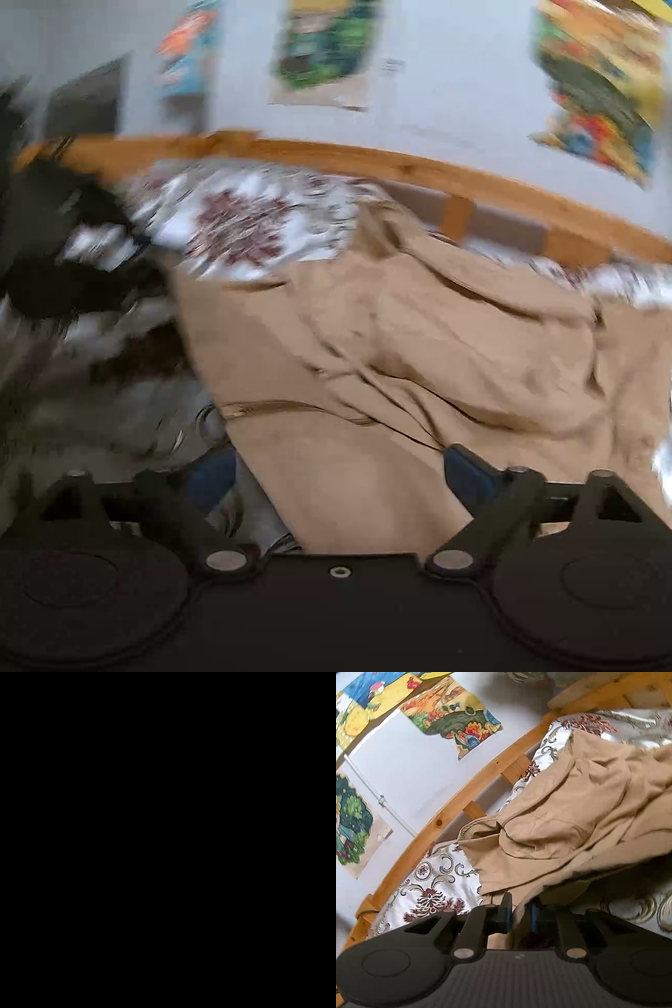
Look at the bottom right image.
Query: Let me know whether the wooden bed rail at pixel (450, 811) is farther from the camera than 120 centimetres.
Result: No.
Query: which of point (468, 743) and the large tan garment at pixel (583, 816) does the camera see from farther away
Reply in plain English.
Result: That would be point (468, 743).
Query: Which one's further back, point (521, 722) or point (444, 814)? Reply in plain English.
Result: That would be point (521, 722).
Query: What distance is point (397, 790) from the camera at? Reply in plain English.
Result: 59.5 centimetres.
